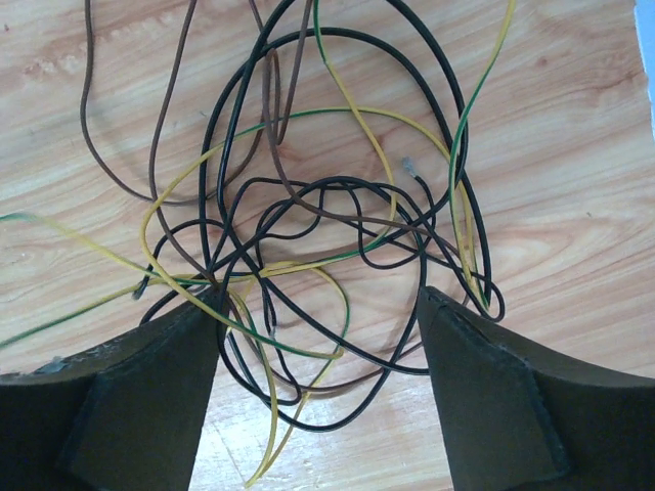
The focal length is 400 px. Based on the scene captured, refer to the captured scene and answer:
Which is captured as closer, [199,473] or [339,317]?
[339,317]

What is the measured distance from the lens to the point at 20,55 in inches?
6.19

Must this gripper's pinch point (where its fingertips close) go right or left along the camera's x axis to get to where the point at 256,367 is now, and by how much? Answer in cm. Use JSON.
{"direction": "left", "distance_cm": 2.6}

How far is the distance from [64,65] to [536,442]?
19.7 cm

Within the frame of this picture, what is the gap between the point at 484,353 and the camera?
0.091m

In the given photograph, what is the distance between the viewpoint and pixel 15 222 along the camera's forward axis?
0.572ft

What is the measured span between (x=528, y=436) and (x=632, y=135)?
140mm

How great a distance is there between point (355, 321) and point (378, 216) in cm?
4.8

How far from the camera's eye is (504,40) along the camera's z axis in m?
0.147

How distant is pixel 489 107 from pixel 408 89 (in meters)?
0.032

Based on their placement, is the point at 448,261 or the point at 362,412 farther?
the point at 362,412

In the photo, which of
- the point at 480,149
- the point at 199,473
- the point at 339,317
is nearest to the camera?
the point at 480,149

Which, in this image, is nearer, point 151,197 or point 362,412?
point 151,197

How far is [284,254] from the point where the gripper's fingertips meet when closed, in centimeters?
2.9

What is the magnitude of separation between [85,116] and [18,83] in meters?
0.029

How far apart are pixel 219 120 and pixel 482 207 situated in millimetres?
112

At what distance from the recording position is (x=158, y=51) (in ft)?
0.506

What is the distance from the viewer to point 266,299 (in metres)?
0.177

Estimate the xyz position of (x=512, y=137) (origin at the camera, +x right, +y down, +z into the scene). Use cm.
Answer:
(7.4, -4.1, 15.5)

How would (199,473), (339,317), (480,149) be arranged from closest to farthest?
1. (480,149)
2. (339,317)
3. (199,473)

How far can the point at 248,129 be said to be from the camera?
0.524ft

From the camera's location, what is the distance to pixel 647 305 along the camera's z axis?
0.555 feet

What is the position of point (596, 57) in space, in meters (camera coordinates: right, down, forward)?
(0.101, -0.069, 0.147)

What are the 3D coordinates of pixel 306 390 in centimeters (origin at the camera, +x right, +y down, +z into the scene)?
(-0.9, 7.0, 18.7)

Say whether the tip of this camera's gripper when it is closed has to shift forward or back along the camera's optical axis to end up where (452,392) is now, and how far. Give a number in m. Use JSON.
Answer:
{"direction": "back", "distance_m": 0.036}

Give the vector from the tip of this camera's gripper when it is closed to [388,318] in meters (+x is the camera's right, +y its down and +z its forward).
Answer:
(0.035, 0.014, 0.027)

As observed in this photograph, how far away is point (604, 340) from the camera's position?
0.570 feet
